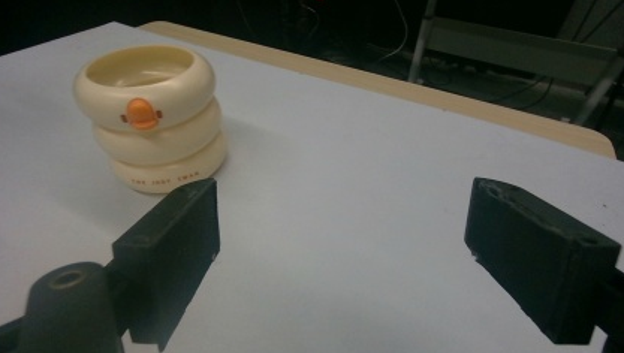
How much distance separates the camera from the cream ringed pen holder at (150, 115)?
8.7 inches
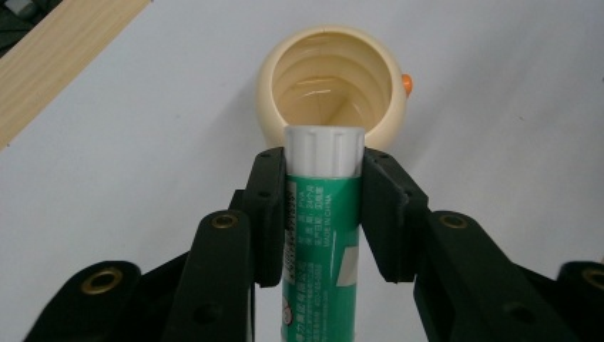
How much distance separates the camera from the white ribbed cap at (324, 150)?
3.6 inches
